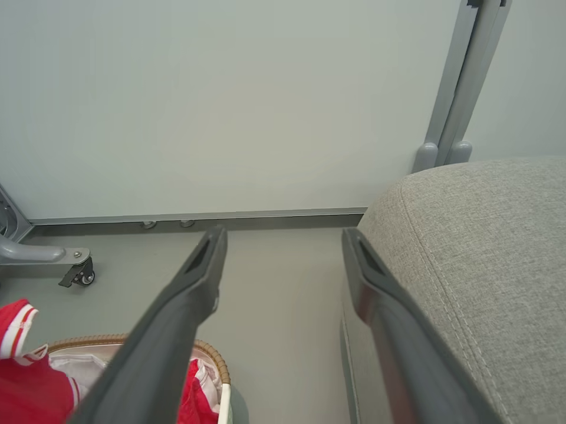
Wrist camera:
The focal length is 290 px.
What's the camera's distance to the seat located at column 533, row 247?
A) 21.0 cm
B) 5.6 cm
C) 10.9 cm
A
What's the camera's distance to pixel column 329, row 76?
A) 7.1 cm
B) 13.6 cm
C) 49.5 cm
D) 26.0 cm
C
What's the camera's distance to pixel column 16, row 143?
A) 100.9 cm
B) 56.5 cm
B
What's the camera's distance to pixel column 16, row 122?
A) 87.4 cm
B) 53.6 cm
B
